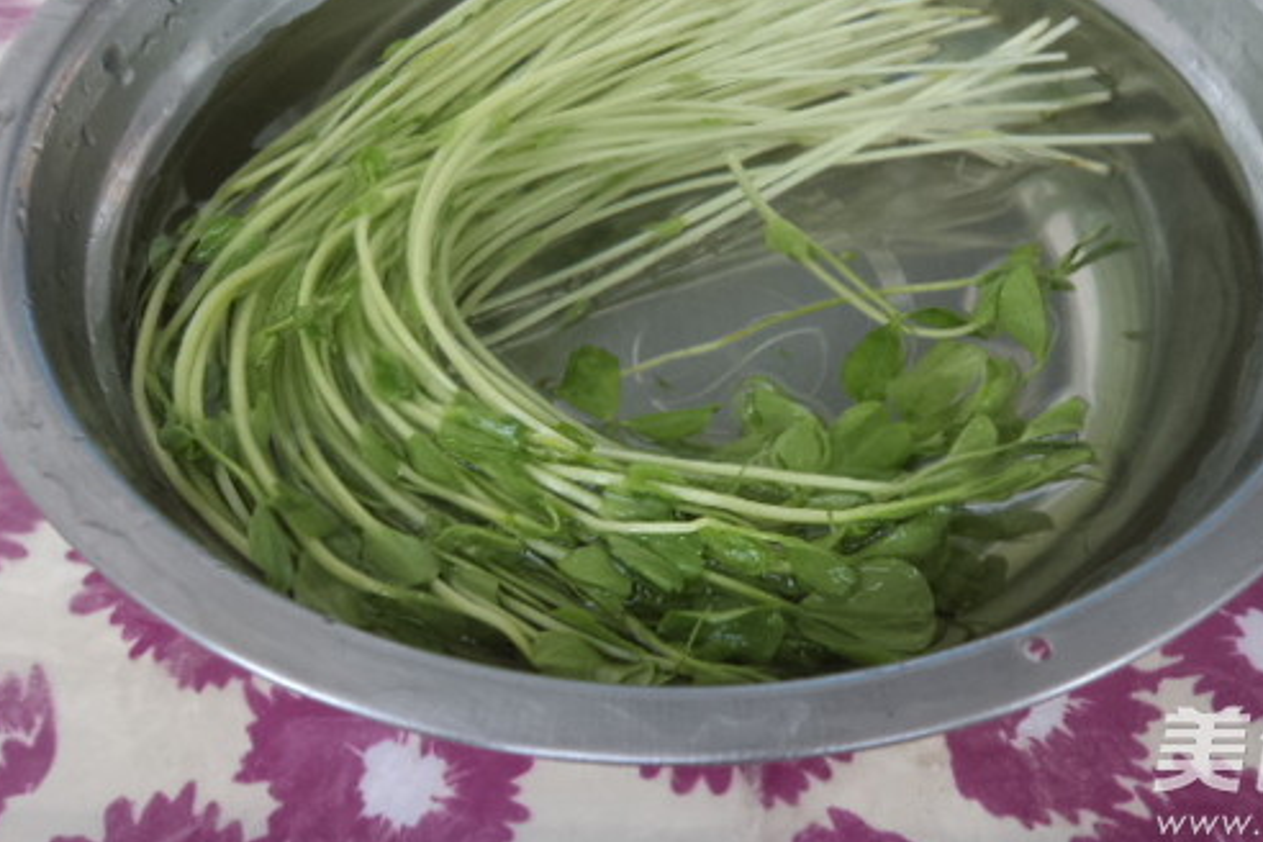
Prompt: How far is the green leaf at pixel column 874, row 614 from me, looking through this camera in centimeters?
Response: Around 40.2 cm

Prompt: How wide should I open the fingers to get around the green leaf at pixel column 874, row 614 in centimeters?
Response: Around 1.8 cm

